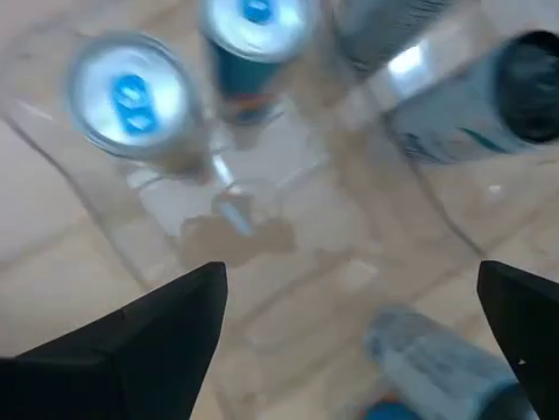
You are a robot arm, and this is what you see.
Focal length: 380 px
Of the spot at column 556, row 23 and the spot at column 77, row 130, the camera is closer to the spot at column 77, row 130.
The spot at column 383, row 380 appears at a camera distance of 0.333 meters.
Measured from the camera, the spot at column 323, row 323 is 0.323 meters away.
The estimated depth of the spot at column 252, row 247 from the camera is 0.312 meters.
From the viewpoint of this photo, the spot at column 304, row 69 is 0.312 meters away.
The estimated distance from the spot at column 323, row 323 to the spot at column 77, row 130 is 0.245 meters.
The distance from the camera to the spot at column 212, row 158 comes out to 0.305 meters.
